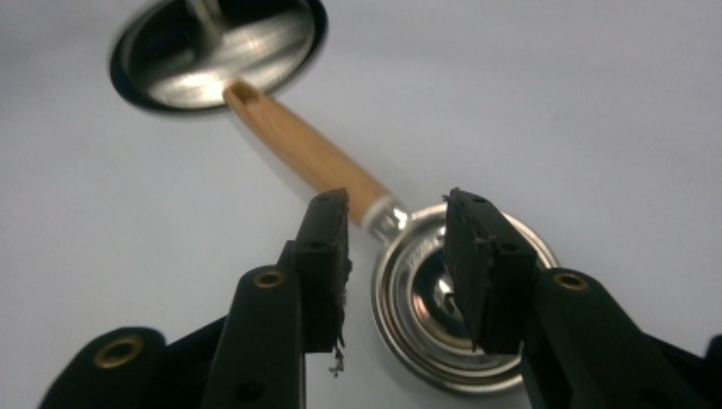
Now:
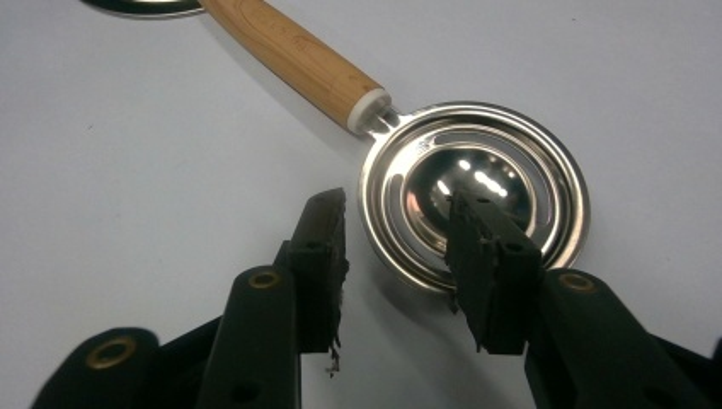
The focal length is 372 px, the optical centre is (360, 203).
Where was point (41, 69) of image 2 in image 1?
[94, 166]
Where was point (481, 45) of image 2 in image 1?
[475, 142]
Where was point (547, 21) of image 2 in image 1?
[533, 118]
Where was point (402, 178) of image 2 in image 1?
[409, 273]
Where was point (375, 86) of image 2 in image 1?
[384, 191]
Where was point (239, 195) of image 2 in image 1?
hidden
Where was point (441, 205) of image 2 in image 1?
[443, 304]
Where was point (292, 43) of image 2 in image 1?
[311, 151]
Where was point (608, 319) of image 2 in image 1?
on the gripper
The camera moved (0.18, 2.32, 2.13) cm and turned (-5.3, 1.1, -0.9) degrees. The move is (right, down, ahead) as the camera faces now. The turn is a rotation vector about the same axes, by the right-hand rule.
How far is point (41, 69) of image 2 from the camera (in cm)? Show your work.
Match in image 1: (94, 166)
Lens distortion: small
With the camera's turn undone = (94, 166) rotated by (5.3, -1.1, 0.9) degrees = (80, 126)
Disparity in y = 126 − 69 = 57 px
Pixels from centre = 126 − 203 = -77 px
Depth = (focal length × move down − pixels from centre × move ahead) / disparity = (372 × 2.32 − (-77) × 2.13) / 57 = (863.04 − (-164.01)) / 57 = 1027.05 / 57 = 18.0 cm
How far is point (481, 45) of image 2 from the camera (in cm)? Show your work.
Match in image 1: (475, 142)
Lens distortion: small
With the camera's turn undone = (475, 142) rotated by (5.3, -1.1, 0.9) degrees = (471, 108)
Disparity in y = 108 − 45 = 63 px
Pixels from centre = 108 − 203 = -95 px
Depth = (focal length × move down − pixels from centre × move ahead) / disparity = (372 × 2.32 − (-95) × 2.13) / 63 = (863.04 − (-202.35)) / 63 = 1065.39 / 63 = 16.9 cm
